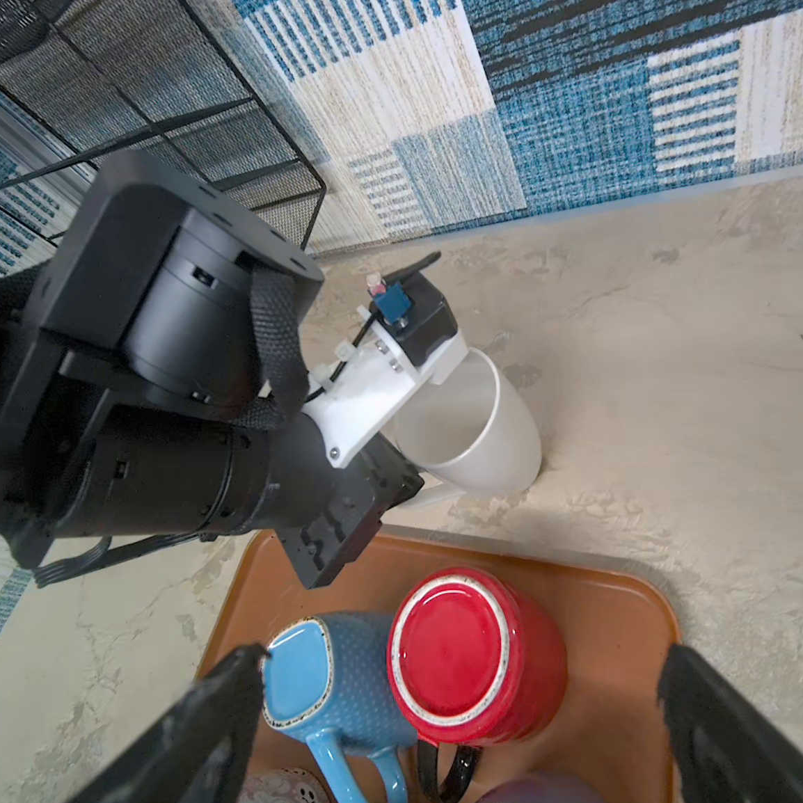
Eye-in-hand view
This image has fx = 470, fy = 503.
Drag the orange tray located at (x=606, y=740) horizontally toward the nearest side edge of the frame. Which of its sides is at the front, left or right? right
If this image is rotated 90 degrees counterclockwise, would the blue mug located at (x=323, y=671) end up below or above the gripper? below
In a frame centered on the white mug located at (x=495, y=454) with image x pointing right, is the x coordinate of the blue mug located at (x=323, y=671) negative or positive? negative
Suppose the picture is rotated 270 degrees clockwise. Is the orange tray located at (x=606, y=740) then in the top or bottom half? top
